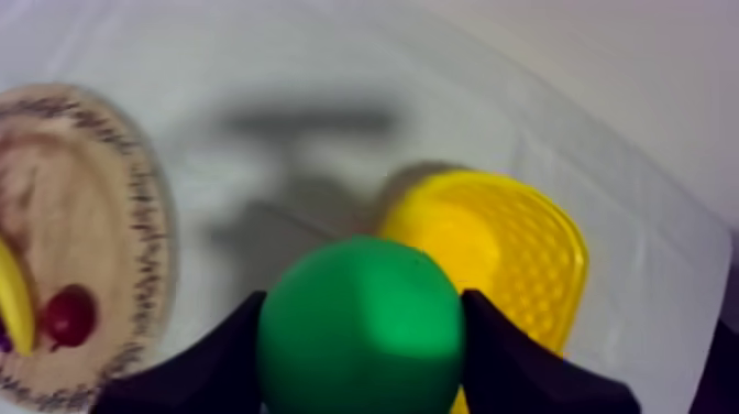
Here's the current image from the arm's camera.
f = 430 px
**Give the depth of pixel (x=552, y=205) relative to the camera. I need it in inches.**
12.5 inches, roughly.

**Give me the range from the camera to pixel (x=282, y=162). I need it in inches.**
Roughly 14.3 inches.

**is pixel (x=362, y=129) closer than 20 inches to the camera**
yes

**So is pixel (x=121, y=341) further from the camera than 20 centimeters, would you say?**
yes

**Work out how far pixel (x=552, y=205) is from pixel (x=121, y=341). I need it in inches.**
roughly 14.8 inches

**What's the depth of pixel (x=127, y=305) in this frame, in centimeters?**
Somewhere near 31.0 centimeters.

